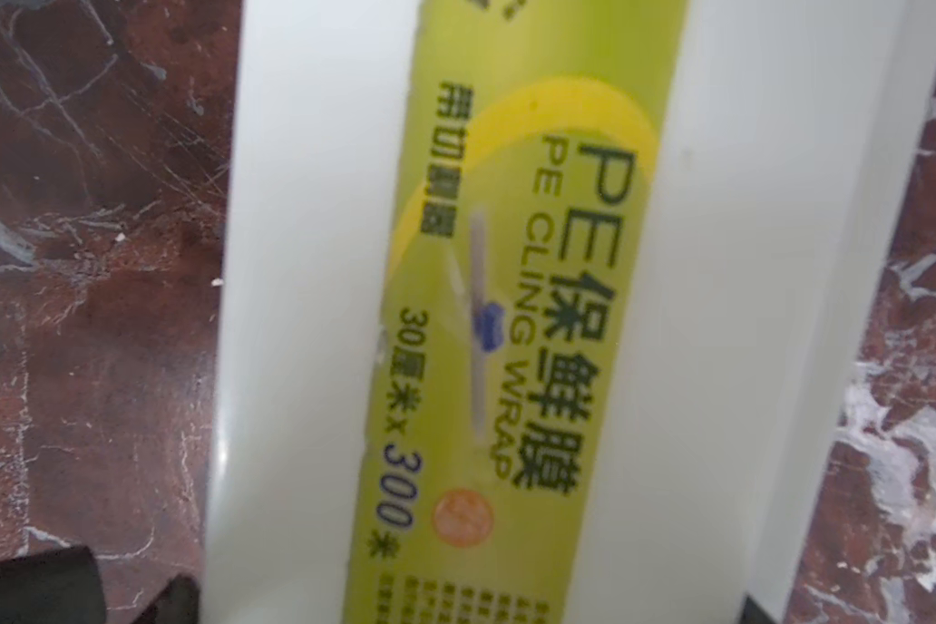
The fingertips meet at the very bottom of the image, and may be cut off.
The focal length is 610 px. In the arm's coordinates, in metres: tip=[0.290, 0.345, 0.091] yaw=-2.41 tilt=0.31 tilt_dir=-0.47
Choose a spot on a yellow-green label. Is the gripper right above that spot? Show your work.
Yellow-green label: at (538, 238)
Going straight down, the gripper lands at: (450, 603)
Offset right in the image ≈ 0.011 m
Offset up in the image ≈ 0.056 m
Image right, in the arm's axes = (cos(yaw), sin(yaw)) = (cos(-2.41), sin(-2.41)) = (-0.744, -0.668)
Image up, in the arm's axes = (-sin(yaw), cos(yaw)) = (0.668, -0.744)
Move = offset right * image right + offset up * image up = 0.011 * (-0.744, -0.668) + 0.056 * (0.668, -0.744) = (0.029, -0.049) m
Goal = tip + move = (0.290, 0.345) + (0.029, -0.049) = (0.319, 0.296) m
Distance to move = sqrt(0.029^2 + (-0.049)^2) = 0.057 m
Lined up (within 0.02 m)? 0.057 >= 0.02, so no
